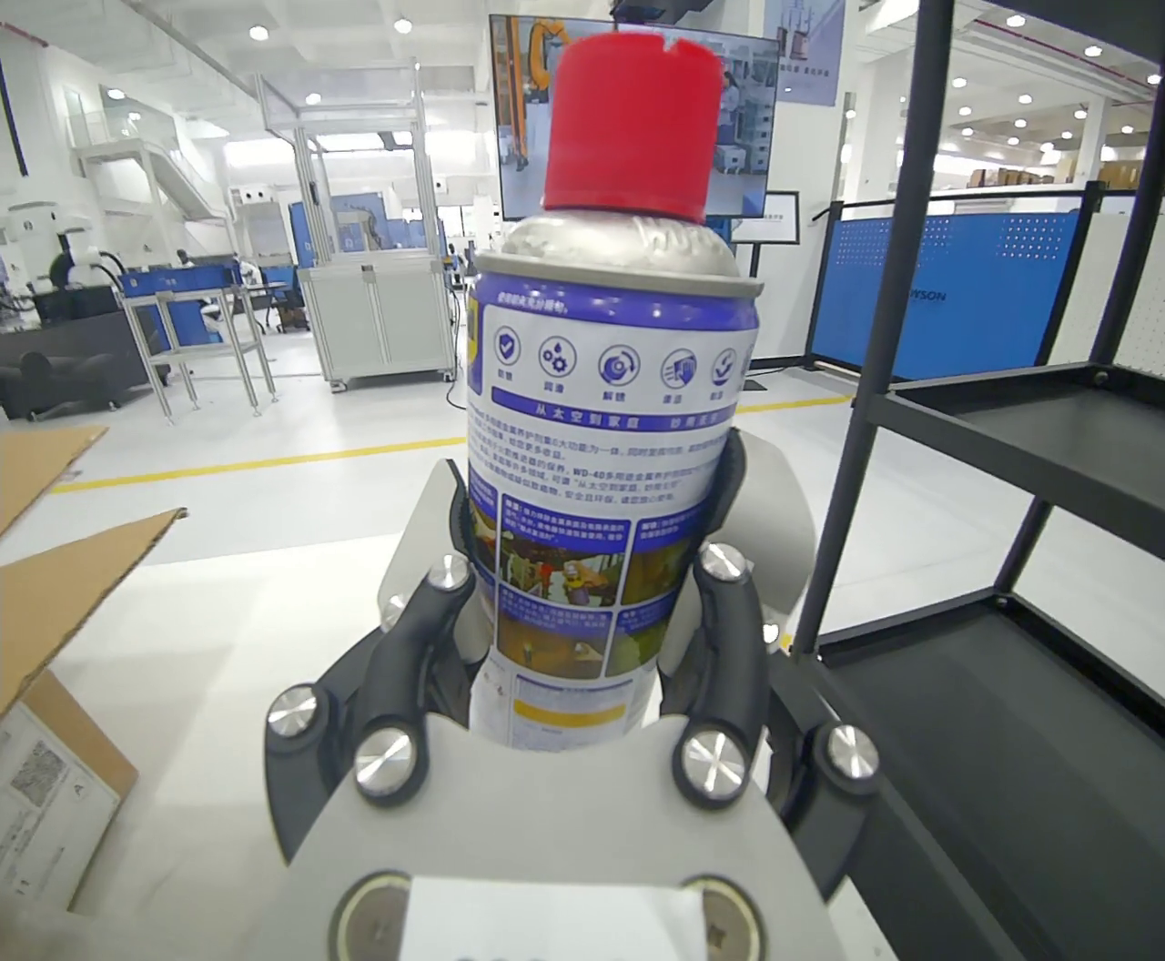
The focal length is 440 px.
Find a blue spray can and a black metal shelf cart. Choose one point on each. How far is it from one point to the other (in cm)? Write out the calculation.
Blue spray can: pixel (604, 429), depth ≈ 7.7 cm
Black metal shelf cart: pixel (1029, 457), depth ≈ 27.1 cm
Difference across the image ≈ 30.8 cm
Depth difference = 27.1 - 7.7 = 19.4 cm
Distance = √(difference across the image² + depth difference²) = √(30.8² + 19.4²) = 36.4 cm
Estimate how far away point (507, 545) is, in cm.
9.4
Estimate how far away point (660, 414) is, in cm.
7.7
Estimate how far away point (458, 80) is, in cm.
422.7
